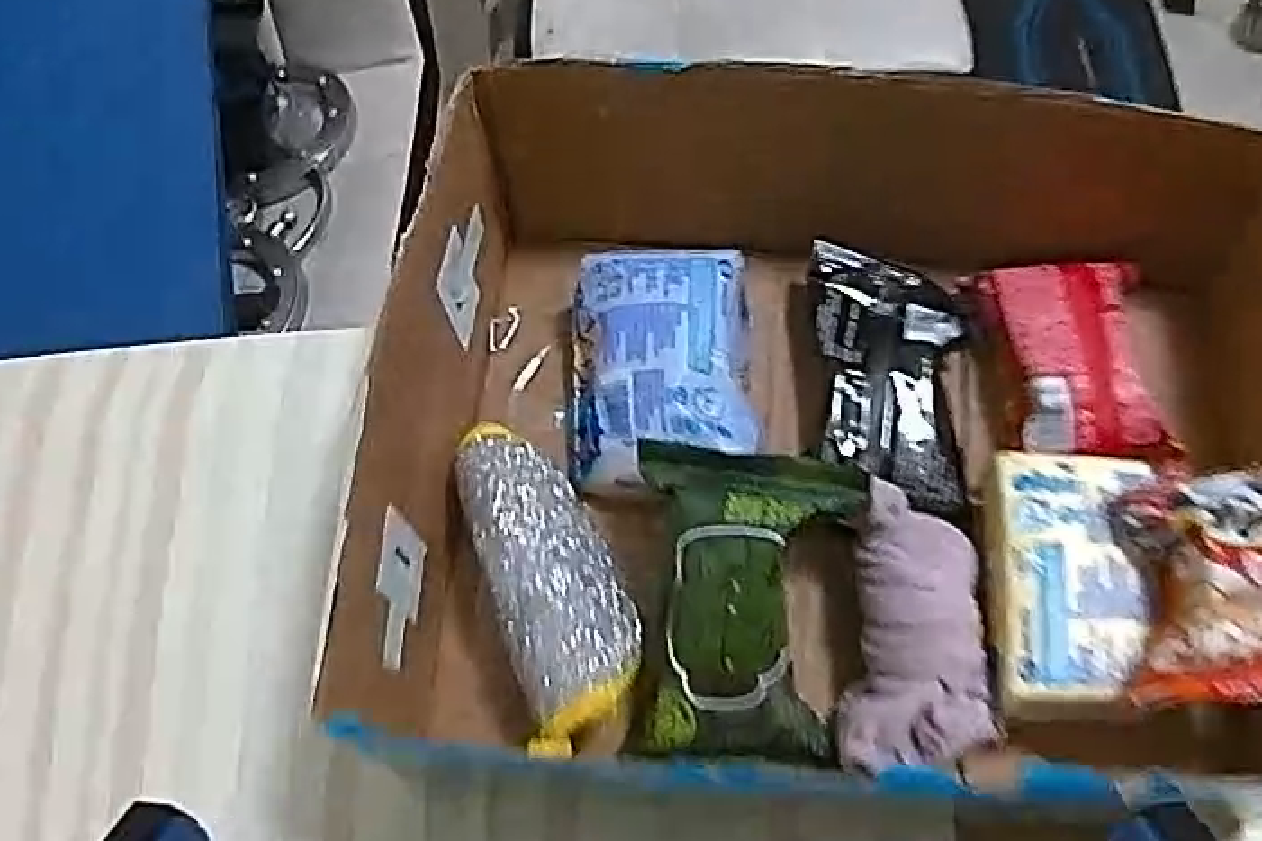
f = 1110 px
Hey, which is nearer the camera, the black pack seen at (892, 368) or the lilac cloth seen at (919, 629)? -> the lilac cloth
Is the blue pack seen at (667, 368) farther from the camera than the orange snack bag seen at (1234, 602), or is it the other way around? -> the blue pack
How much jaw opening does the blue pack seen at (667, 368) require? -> roughly 6.6cm
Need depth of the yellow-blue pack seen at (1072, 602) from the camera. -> roughly 35.8cm
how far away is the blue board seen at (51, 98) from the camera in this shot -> roughly 75.4cm
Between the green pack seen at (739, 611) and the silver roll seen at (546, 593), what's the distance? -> roughly 6.6cm
